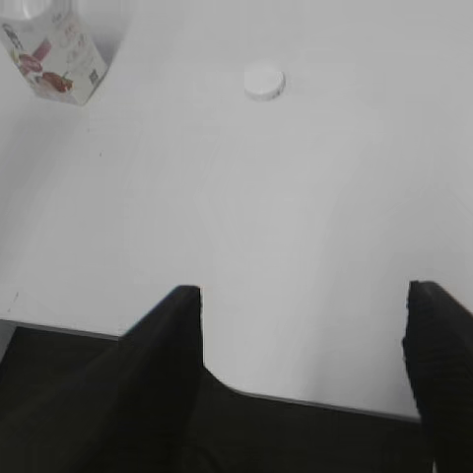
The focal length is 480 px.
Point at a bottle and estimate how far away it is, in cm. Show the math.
Position in the image: (45, 38)
Opposite edges: (15, 63), (85, 27)
Size in the image = sqrt((85 - 15)^2 + (63 - 27)^2) = 79 px
True size: about 6.6 cm
Depth = focal length * true size / size in the image = 480 * 6.6 / 79 = 40.1 cm
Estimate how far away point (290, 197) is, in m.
0.399
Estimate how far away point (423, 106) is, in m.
0.441
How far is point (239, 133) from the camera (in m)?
0.432
